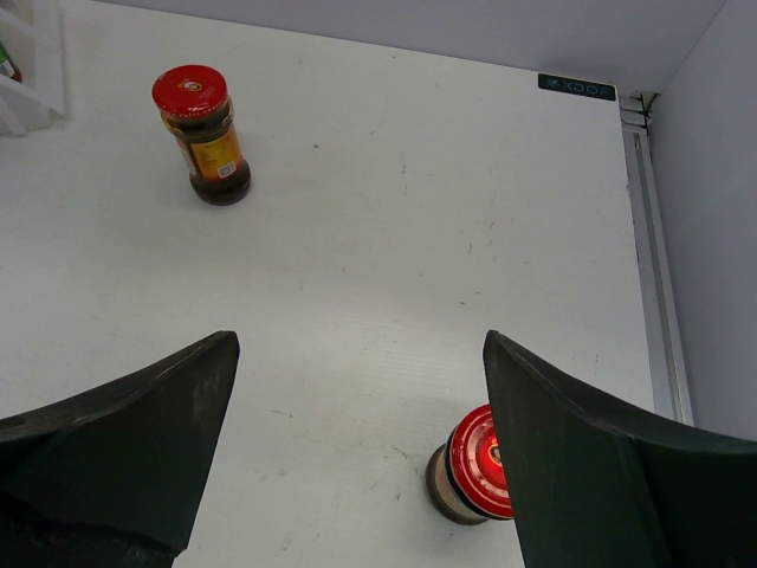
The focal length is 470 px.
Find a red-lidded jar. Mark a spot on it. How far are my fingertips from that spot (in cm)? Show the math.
Where the fingertips would meet: at (359, 342), depth ≈ 14.9 cm
Red-lidded jar: at (191, 94), depth ≈ 41.2 cm
Ahead = object depth - fingertip depth = 41.2 - 14.9 = 26.3 cm
Right of the fingertips ≈ -16.2 cm
Down from the fingertips ≈ -19.3 cm
Straight-line distance = sqrt(ahead^2 + right^2 + down^2) = sqrt(26.3^2 + (-16.2)^2 + (-19.3)^2) = 36.4 cm
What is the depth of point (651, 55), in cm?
62.0
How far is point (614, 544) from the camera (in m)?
0.07
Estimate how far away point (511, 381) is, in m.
0.12
